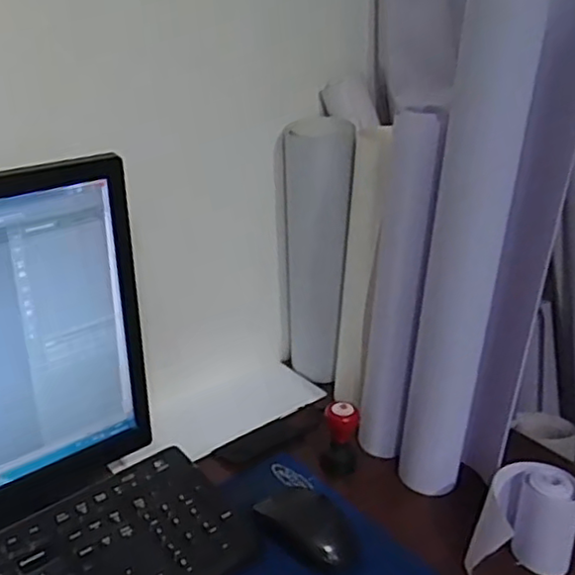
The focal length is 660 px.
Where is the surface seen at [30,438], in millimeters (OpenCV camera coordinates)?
(-212, 125, 533)

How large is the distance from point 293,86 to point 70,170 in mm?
360

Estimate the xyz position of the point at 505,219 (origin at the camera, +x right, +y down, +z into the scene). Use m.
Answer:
(0.187, -0.059, 0.578)

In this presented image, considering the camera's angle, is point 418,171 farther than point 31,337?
Yes

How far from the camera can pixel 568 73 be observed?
19.68 inches

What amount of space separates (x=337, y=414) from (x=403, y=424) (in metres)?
0.076

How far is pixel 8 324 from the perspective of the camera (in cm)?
49.1

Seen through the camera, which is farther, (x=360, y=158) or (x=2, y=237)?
(x=360, y=158)

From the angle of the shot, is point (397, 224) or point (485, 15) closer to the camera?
point (485, 15)

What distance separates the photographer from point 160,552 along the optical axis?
1.878 ft

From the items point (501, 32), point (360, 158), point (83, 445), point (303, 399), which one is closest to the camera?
point (501, 32)

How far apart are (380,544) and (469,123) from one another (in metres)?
0.385

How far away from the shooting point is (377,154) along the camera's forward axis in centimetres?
67.4

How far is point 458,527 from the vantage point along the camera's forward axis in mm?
656

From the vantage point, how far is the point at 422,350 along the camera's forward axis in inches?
26.25

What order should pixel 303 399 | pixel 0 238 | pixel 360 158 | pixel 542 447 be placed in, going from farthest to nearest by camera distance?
pixel 303 399 > pixel 542 447 > pixel 360 158 > pixel 0 238

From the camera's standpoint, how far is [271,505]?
64.0cm

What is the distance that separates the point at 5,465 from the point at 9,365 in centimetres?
8.8

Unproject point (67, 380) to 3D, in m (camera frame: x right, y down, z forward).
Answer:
(-0.183, 0.078, 0.542)

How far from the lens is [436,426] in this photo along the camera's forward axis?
2.275 ft

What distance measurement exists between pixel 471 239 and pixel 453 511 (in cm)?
28.2

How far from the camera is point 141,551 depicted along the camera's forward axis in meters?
0.570

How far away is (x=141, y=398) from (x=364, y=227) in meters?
0.303
